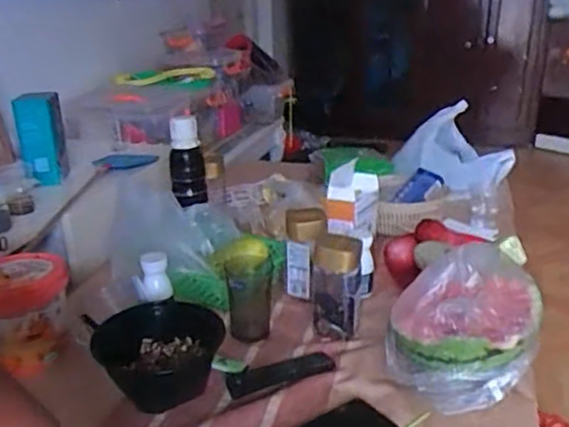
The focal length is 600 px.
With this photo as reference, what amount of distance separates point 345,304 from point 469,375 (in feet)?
0.804

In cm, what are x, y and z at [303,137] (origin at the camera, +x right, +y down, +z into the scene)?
(7.7, -31.7, 252.9)

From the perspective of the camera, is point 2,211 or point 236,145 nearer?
point 2,211

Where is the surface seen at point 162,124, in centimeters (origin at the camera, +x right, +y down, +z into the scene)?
(-30.5, -22.3, 151.2)

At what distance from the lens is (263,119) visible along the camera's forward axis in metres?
2.097

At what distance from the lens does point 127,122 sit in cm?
151.1

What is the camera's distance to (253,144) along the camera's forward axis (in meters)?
2.051

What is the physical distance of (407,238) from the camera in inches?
42.42

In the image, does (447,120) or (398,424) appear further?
(447,120)

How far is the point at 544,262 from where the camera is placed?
6.523ft

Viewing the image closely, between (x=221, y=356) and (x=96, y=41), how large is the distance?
1.309m

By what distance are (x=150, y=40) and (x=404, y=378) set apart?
1.658m

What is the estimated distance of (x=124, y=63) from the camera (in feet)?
6.437

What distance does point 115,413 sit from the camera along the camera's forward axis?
0.743 meters

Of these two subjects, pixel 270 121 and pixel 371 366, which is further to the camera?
pixel 270 121

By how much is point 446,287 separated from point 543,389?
2.823ft

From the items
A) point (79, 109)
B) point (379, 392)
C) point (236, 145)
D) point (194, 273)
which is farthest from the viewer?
point (236, 145)

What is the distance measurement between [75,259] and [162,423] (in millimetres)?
526

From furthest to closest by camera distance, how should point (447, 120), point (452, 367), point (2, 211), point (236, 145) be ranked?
point (236, 145) → point (447, 120) → point (2, 211) → point (452, 367)

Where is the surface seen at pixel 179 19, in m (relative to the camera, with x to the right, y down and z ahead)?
(-0.373, -0.692, 2.163)

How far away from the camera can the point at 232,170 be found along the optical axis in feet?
5.620

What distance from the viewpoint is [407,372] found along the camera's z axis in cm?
72.1

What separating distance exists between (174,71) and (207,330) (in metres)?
1.229
